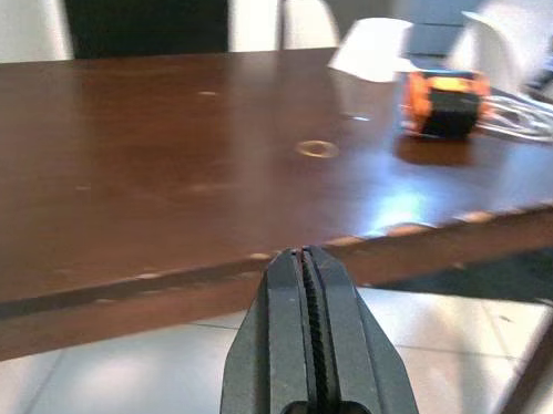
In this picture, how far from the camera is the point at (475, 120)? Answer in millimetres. 538
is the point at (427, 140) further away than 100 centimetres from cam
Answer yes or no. No
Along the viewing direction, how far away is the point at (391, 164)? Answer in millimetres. 484
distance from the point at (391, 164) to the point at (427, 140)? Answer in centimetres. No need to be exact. 9
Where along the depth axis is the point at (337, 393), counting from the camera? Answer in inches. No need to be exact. 3
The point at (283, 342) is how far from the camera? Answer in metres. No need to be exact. 0.08
